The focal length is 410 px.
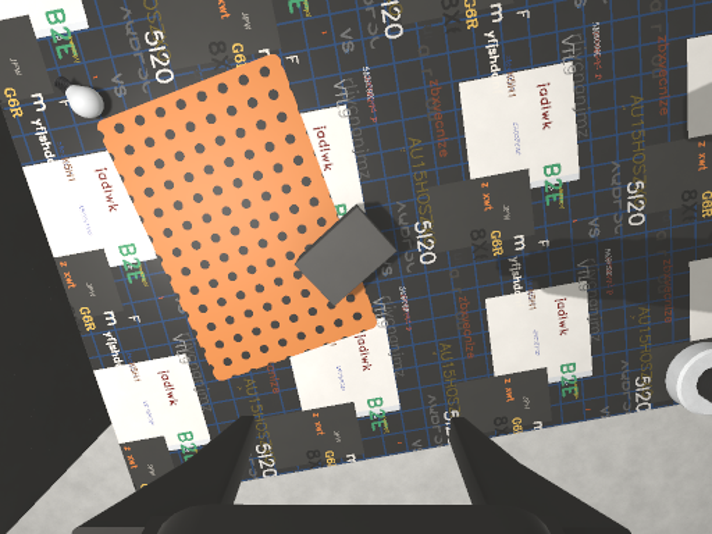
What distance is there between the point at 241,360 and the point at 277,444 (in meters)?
0.122

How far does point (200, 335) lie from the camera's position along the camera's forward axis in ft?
1.618

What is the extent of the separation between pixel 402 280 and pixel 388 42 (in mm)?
257

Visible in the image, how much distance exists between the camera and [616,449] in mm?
1232

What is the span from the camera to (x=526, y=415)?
0.526 metres

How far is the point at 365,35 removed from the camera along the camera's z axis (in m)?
0.428

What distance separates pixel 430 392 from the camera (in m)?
0.516

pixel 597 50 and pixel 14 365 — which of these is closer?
pixel 597 50

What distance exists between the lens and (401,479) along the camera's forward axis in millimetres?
1237

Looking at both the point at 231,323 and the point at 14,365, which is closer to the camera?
the point at 231,323

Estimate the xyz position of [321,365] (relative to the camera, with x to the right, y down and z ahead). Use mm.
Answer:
(-42, 121, 505)

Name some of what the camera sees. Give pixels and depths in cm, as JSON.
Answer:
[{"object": "block", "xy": [345, 255], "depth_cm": 42.2}, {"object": "bulb", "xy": [81, 98], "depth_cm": 40.8}]

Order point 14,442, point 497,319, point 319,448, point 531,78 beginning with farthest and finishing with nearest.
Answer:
1. point 14,442
2. point 319,448
3. point 497,319
4. point 531,78

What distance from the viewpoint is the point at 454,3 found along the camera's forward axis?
0.424 meters

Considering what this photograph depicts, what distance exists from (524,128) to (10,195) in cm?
75.7

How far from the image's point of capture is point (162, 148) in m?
0.447

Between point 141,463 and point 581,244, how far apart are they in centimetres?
61.1

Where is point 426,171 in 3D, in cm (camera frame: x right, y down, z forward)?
(7.8, -10.6, 45.9)
